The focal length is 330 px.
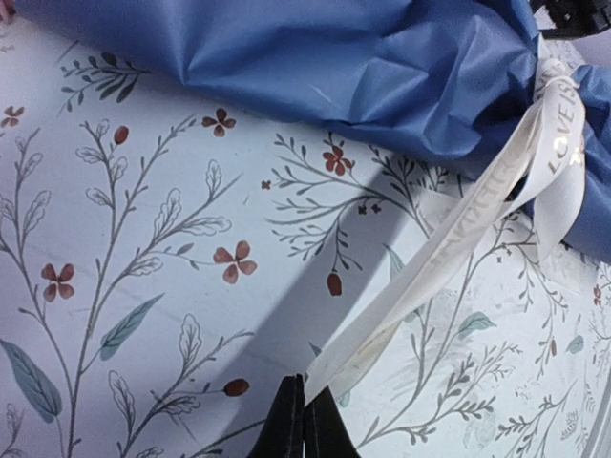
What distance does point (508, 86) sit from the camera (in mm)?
122

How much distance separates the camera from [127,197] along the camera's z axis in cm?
10.1

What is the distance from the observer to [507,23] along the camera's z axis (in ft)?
0.373

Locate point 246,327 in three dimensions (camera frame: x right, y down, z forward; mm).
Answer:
(-18, 34, 101)

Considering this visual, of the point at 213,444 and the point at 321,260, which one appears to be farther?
the point at 321,260

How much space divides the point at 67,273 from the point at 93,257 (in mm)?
11

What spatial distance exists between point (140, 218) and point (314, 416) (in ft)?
0.268

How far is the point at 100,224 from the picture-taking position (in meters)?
0.096

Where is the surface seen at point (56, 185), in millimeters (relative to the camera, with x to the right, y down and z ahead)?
(-88, -14, 94)

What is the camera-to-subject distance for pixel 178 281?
0.099 metres

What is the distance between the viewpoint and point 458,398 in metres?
0.116

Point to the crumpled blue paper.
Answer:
(363, 57)

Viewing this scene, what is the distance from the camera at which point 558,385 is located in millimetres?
137

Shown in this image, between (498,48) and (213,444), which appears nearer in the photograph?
(213,444)

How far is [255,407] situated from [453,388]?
84 mm

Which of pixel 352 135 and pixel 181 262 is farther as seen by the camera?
pixel 352 135

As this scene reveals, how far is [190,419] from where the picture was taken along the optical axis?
0.087m

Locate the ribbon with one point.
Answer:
[449, 243]

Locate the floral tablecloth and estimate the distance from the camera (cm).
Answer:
(143, 239), 9.9 cm

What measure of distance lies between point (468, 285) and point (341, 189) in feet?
0.241
